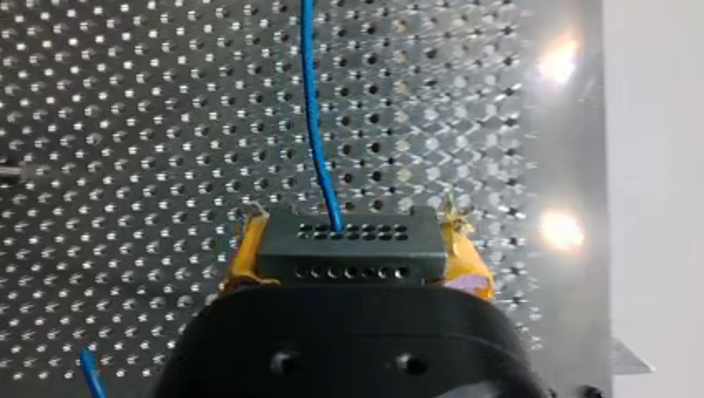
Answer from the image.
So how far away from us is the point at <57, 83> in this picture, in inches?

About 14.2 inches.

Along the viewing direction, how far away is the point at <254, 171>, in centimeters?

Around 35.0 centimeters.

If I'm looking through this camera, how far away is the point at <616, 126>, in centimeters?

33.3 centimeters from the camera.

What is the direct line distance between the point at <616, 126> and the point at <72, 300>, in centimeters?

Estimated: 40.0 centimeters.

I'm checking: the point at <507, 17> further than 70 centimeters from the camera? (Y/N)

N

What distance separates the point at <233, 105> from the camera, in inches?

Looks like 13.8 inches.

